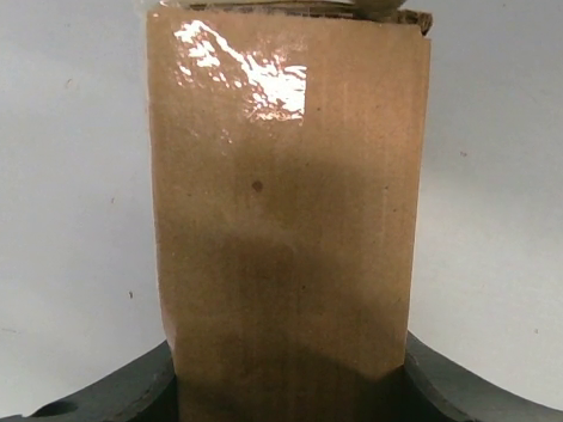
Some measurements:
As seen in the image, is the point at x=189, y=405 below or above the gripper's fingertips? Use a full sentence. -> In the image, the point at x=189, y=405 is below the gripper's fingertips.
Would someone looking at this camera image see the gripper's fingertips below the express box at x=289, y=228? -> Yes.
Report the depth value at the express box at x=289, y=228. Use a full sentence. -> Seen from the camera, the express box at x=289, y=228 lies at a depth of 3.7 inches.
